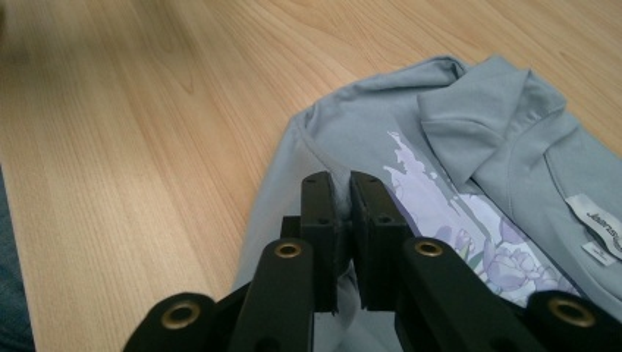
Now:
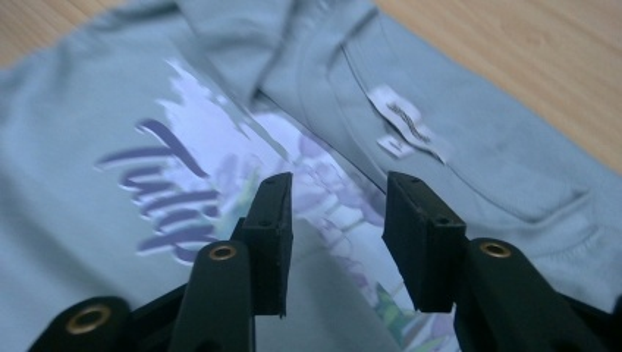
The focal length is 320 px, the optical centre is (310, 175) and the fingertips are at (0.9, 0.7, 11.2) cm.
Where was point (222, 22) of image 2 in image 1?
[453, 117]
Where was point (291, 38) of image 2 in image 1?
[505, 139]
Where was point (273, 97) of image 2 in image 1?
[482, 185]
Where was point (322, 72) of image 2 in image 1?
[526, 171]
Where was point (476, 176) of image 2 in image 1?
out of view
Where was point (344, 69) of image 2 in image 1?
[543, 171]
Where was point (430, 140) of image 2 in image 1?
out of view
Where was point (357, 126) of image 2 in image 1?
[560, 227]
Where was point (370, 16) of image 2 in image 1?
[573, 131]
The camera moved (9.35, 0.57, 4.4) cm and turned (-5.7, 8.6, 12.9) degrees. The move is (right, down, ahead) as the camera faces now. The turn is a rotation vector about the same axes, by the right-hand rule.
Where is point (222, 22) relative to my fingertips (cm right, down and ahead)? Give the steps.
In image 1: (453, 117)
Lens distortion: small
Corrected for the turn = (453, 117) rotated by (5.7, -8.6, -12.9) degrees = (383, 63)
Parallax in x = 383 - 222 = 161 px
Pixels from centre = 383 - 310 = 73 px
Depth = (focal length × move right - pixels from centre × move ahead) / parallax = (320 × 9.35 - 73 × 4.4) / 161 = (2992 - 321.2) / 161 = 2670.8 / 161 = 16.6 cm
Right of the camera = (x - centre x) × depth / focal length = (222 - 310) × 16.6 / 320 = -4.6 cm
Down from the camera = (y - centre y) × depth / focal length = (22 - 175) × 16.6 / 320 = -7.9 cm
Offset = (right, down, depth) - fingertips = (-4.6, -7.9, 16.6) - (0.9, 0.7, 11.2) = (-5.5, -8.6, 5.4) cm
If I closed now, would that point be between the fingertips? no
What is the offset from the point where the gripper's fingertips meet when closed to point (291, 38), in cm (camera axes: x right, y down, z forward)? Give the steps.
In image 1: (505, 139)
Lens distortion: small
Corrected for the turn = (505, 139) rotated by (5.7, -8.6, -12.9) degrees = (433, 75)
Parallax in x = 433 - 291 = 142 px
Pixels from centre = 433 - 310 = 123 px
Depth = (focal length × move right - pixels from centre × move ahead) / parallax = (320 × 9.35 - 123 × 4.4) / 142 = (2992 - 541.2) / 142 = 2450.8 / 142 = 17.3 cm
Right of the camera = (x - centre x) × depth / focal length = (291 - 310) × 17.3 / 320 = -1.0 cm
Down from the camera = (y - centre y) × depth / focal length = (38 - 175) × 17.3 / 320 = -7.4 cm
Offset = (right, down, depth) - fingertips = (-1.0, -7.4, 17.3) - (0.9, 0.7, 11.2) = (-1.9, -8.1, 6.1) cm
If I closed now, would that point be between the fingertips? no
